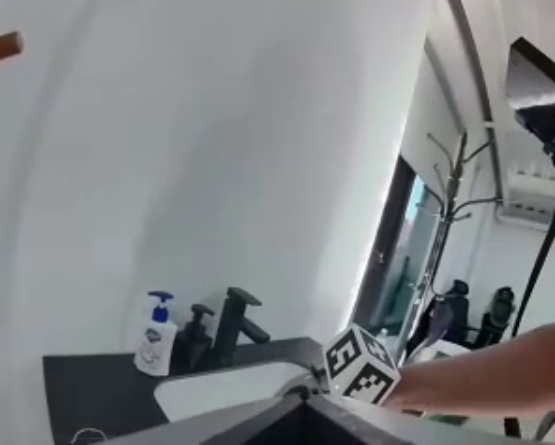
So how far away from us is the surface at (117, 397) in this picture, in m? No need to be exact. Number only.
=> 0.40
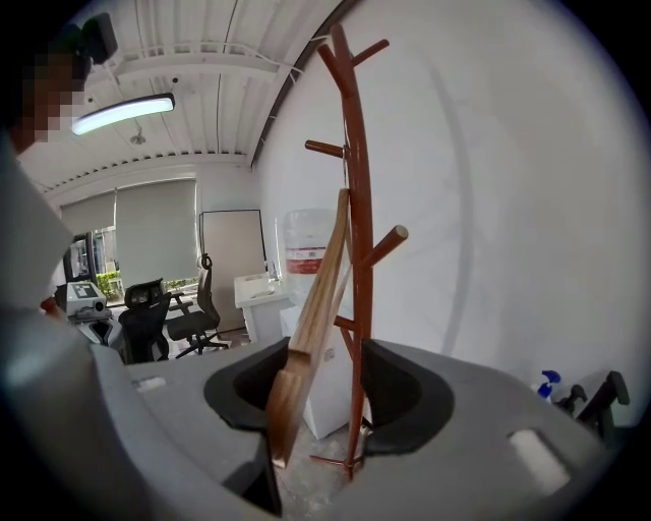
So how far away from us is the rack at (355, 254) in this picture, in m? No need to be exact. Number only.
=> 0.22
